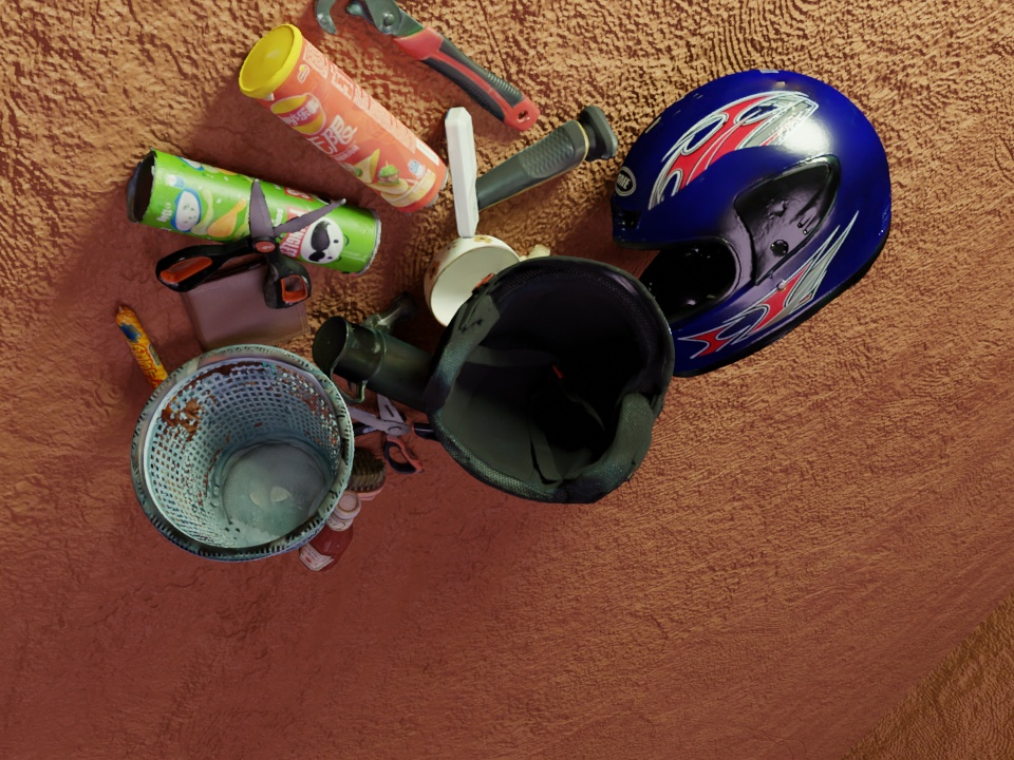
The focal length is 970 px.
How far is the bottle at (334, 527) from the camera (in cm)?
122.9
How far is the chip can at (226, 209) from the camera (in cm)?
92.9
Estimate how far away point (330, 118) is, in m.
0.87
